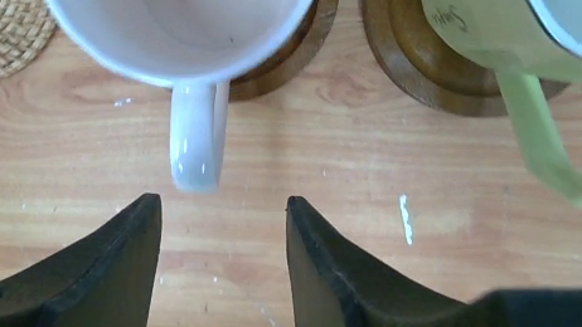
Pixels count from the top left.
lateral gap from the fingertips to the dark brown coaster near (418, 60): 87mm right
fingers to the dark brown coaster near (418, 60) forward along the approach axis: 93mm
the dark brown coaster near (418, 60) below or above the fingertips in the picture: above
